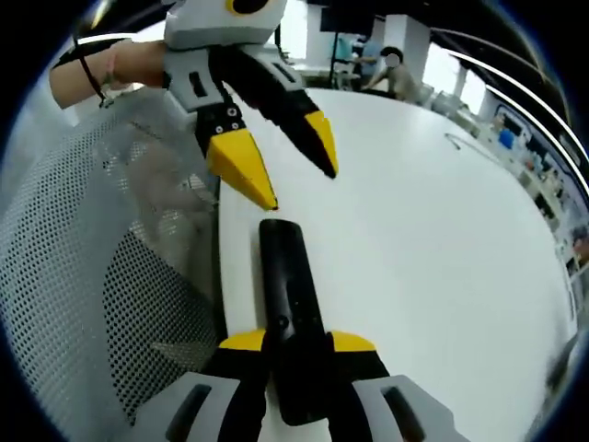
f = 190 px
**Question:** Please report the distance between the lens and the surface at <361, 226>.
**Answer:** The surface at <361, 226> lies at roughly 187mm from the camera.

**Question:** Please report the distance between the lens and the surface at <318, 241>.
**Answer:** The surface at <318, 241> lies at roughly 174mm from the camera.

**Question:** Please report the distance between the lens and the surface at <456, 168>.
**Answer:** The surface at <456, 168> lies at roughly 302mm from the camera.

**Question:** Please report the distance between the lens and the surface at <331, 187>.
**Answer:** The surface at <331, 187> lies at roughly 221mm from the camera.

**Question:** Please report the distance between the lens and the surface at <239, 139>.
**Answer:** The surface at <239, 139> lies at roughly 87mm from the camera.

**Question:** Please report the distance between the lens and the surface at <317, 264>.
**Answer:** The surface at <317, 264> lies at roughly 160mm from the camera.

